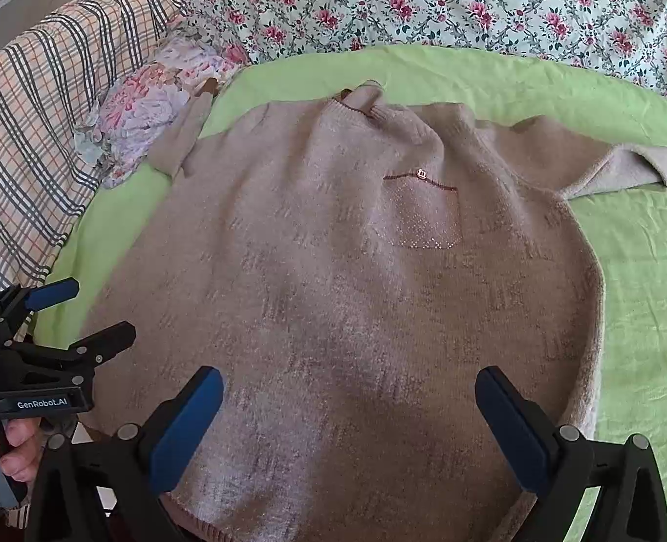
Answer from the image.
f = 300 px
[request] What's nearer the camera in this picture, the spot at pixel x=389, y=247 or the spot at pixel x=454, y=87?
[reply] The spot at pixel x=389, y=247
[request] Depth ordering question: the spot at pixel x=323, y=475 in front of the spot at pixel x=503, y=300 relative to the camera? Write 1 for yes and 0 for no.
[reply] 1
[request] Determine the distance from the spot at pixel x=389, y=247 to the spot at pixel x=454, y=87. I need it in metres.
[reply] 0.311 m
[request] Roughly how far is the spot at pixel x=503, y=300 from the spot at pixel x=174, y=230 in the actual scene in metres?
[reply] 0.321 m
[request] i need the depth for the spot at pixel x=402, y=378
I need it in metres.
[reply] 0.161 m
